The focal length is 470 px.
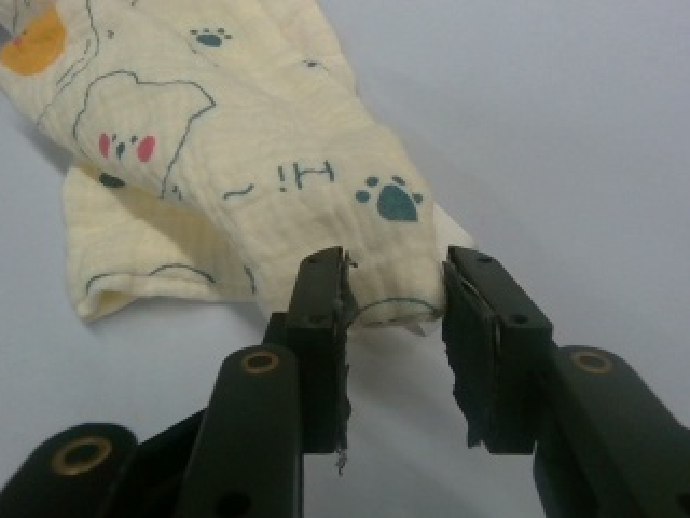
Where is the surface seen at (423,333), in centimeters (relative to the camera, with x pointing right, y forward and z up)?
(2.5, 14.8, -2.3)

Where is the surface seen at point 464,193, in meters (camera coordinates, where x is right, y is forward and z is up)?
(0.044, 0.170, 0.024)

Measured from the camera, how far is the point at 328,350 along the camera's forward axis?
7.5cm

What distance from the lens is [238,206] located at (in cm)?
13.1

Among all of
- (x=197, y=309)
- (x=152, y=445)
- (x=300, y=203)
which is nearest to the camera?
(x=152, y=445)

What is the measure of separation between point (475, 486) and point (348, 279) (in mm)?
73

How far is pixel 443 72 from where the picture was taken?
19.6cm

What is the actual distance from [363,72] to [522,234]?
0.322ft

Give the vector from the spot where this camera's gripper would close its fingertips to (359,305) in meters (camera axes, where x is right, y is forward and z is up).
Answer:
(-0.008, 0.001, -0.005)

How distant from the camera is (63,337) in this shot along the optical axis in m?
0.168

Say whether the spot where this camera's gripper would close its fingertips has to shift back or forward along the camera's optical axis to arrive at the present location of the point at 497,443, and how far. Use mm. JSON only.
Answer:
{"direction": "back", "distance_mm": 37}

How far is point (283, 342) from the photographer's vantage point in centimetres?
8.0

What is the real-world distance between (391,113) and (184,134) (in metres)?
0.083

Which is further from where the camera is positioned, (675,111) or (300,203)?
(675,111)

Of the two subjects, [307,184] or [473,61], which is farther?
[473,61]

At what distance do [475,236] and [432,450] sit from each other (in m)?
0.072

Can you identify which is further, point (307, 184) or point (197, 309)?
point (197, 309)

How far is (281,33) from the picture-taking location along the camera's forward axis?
0.664 ft

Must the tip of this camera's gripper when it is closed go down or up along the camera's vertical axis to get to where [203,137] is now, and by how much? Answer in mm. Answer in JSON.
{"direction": "up", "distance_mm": 44}

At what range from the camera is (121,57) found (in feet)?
0.588

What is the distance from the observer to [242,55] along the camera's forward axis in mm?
197

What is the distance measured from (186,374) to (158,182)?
0.064 meters

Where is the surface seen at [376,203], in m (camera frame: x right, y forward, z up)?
(0.008, 0.117, 0.014)

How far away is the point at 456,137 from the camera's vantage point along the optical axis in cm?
18.1

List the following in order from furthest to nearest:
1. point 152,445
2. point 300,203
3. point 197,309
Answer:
point 197,309, point 300,203, point 152,445

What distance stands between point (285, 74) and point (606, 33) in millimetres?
134

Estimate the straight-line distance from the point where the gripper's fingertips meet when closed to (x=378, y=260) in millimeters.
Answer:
7
